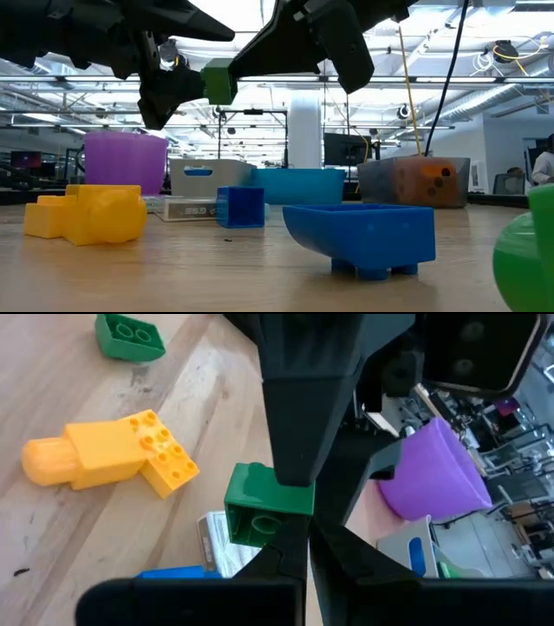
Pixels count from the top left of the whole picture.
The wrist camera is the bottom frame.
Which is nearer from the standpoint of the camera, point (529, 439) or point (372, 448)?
point (372, 448)

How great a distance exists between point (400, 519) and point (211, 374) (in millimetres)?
412

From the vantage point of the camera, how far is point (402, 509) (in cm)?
49.1

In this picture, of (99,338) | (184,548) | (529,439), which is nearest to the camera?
(184,548)

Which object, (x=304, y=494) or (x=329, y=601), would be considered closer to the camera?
(x=329, y=601)

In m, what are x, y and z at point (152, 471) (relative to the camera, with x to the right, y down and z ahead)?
(-0.092, 0.000, 0.204)

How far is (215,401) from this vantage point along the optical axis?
0.31 m

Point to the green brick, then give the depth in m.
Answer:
(263, 506), 0.099 m

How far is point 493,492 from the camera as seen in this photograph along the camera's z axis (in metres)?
3.38

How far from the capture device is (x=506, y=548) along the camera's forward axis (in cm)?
433.8

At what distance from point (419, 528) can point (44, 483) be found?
1.283ft

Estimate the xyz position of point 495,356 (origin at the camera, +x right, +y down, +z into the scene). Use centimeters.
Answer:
(9.9, -5.2, 12.7)

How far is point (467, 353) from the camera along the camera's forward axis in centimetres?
13.2

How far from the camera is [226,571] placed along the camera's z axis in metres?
0.20

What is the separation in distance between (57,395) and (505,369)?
0.880 ft

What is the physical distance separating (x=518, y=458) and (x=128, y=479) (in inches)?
182.30

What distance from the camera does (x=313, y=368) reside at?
90 mm

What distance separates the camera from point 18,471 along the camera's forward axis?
162 mm
